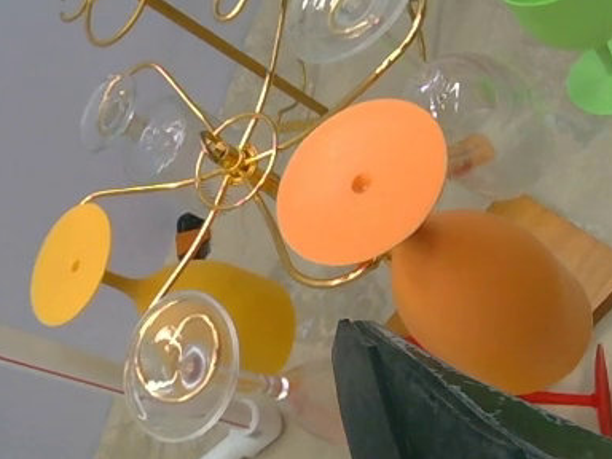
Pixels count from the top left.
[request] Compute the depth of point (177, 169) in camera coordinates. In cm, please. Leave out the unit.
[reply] 43.7
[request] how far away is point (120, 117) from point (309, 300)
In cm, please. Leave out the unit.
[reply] 33.9
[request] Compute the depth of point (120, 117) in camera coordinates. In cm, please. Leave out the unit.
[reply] 41.8
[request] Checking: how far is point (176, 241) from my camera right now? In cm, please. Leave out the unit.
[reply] 83.8
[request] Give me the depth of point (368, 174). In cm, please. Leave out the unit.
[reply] 28.3
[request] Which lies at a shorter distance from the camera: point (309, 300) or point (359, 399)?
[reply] point (359, 399)
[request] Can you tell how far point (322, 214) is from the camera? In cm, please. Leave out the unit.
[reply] 28.7
